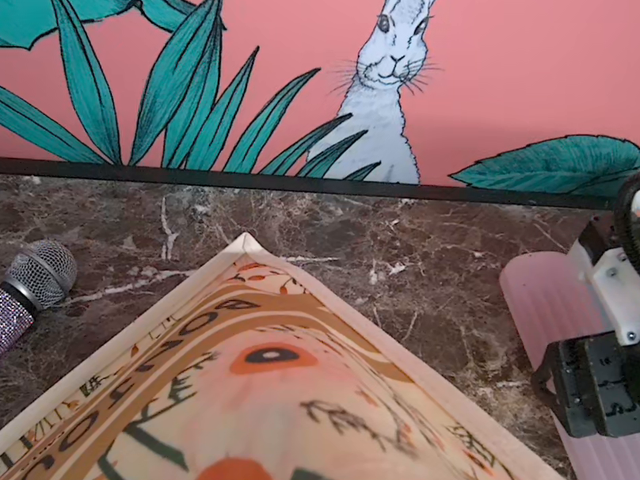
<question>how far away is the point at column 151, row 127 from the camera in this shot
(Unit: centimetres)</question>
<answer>54.5 centimetres</answer>
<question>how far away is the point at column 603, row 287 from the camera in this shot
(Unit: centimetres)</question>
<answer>39.4 centimetres</answer>
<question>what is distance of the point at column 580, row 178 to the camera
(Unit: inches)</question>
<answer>26.6 inches</answer>
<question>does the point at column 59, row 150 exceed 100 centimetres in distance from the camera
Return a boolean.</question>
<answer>false</answer>
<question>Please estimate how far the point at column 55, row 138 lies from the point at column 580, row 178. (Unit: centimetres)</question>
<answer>60.4 centimetres</answer>
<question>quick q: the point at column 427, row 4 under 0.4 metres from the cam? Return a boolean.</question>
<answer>false</answer>
